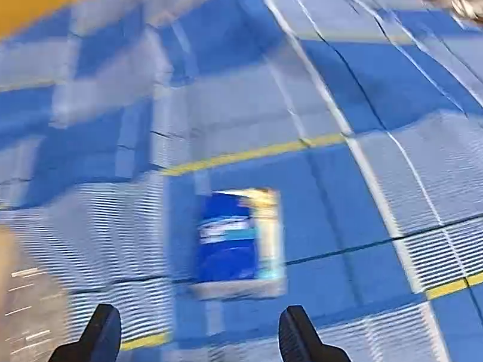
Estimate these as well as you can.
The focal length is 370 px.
1. I'm wondering whether the small blue tissue pack is less wide than 1 in.
nope
2. what is distance of the cloth at column 481, row 224 to the camera
Roughly is fine.
8 in
3. How far does the camera sit from the small blue tissue pack? Roughly is fine.
10 in
